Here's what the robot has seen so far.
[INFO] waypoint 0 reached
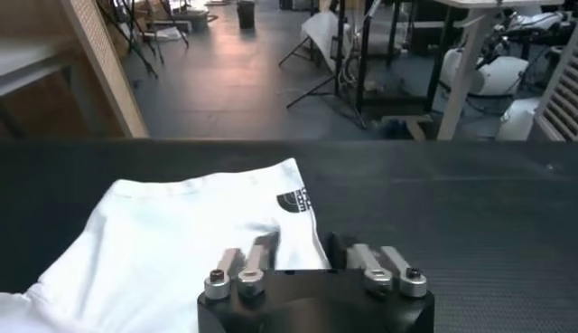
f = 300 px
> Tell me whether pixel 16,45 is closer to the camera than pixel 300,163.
No
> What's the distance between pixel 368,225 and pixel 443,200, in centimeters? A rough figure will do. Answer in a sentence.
A straight line from pixel 368,225 to pixel 443,200 would be 7 centimetres long.
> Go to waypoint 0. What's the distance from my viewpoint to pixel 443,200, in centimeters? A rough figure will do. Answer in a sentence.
The z-distance from the camera to pixel 443,200 is 24 centimetres.
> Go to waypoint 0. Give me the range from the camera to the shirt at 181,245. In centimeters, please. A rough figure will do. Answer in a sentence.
The depth of the shirt at 181,245 is 25 centimetres.
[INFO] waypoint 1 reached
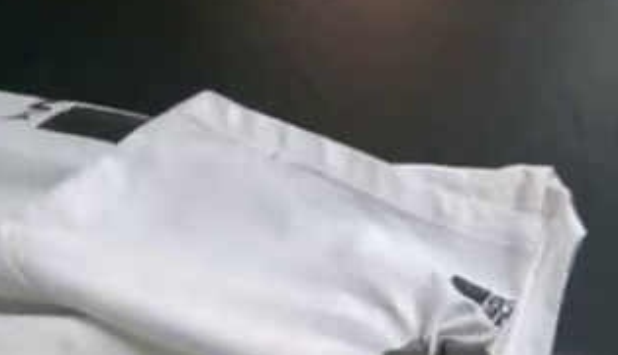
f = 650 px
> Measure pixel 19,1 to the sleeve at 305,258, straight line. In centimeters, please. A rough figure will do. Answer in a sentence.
Going straight from pixel 19,1 to the sleeve at 305,258 covers 32 centimetres.
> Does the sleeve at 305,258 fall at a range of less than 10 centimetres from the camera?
No
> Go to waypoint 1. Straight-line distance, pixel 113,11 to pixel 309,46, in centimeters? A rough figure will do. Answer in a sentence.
In the real scene, pixel 113,11 and pixel 309,46 are separated by 14 centimetres, point to point.
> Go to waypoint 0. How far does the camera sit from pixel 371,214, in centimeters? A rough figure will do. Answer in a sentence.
The image puts pixel 371,214 at a depth of 23 centimetres.
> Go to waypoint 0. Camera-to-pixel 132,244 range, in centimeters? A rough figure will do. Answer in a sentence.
From where the picture was taken, pixel 132,244 is about 24 centimetres away.
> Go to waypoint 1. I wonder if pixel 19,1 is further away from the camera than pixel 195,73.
Yes
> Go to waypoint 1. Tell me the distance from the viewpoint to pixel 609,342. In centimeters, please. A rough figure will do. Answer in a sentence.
Pixel 609,342 is at a depth of 25 centimetres.
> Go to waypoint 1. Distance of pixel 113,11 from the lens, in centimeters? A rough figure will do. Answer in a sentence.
The depth at pixel 113,11 is 46 centimetres.
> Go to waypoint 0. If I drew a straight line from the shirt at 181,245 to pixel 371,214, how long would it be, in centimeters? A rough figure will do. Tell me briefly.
Straight-line distance, the shirt at 181,245 to pixel 371,214: 16 centimetres.
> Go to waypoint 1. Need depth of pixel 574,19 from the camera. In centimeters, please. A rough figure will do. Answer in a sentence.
The z-distance from the camera to pixel 574,19 is 46 centimetres.
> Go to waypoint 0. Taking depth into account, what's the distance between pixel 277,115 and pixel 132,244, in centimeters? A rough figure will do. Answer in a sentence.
The vector from pixel 277,115 to pixel 132,244 has a length of 183 centimetres.
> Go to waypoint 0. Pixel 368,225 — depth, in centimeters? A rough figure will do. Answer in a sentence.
The estimated depth of pixel 368,225 from the camera is 22 centimetres.
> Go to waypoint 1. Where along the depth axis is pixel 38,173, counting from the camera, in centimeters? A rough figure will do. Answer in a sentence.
Seen from the camera, pixel 38,173 lies at a depth of 30 centimetres.
